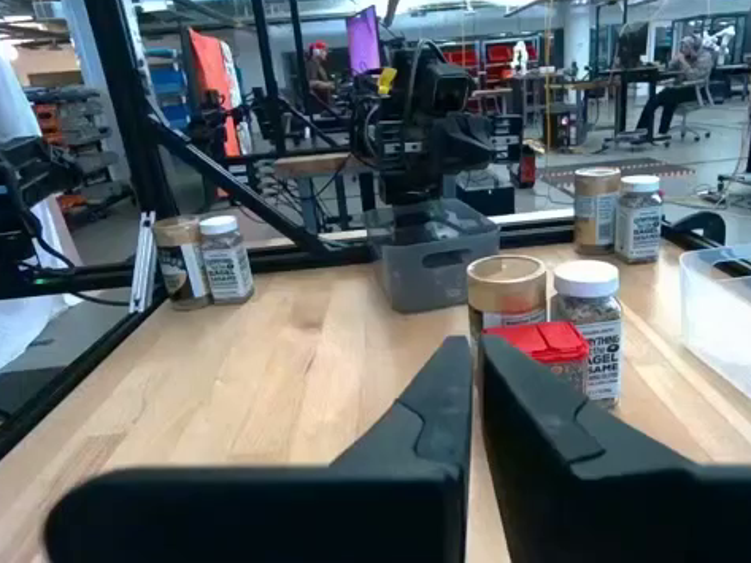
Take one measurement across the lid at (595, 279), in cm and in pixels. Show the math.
True size ~ 4.2 cm
Opposite edges: (554, 279), (618, 279)
Size in the image = 618 - 554 = 64 px
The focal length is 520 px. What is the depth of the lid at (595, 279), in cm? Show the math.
Distance = focal length * true size / size in the image = 520 * 4.2 / 64 = 34.1 cm
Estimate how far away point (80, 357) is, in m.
0.55
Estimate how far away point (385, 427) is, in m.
0.07
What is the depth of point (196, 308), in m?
0.66
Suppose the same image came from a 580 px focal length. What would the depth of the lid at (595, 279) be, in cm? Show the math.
Distance = focal length * true size / size in the image = 580 * 4.2 / 64 = 38.1 cm
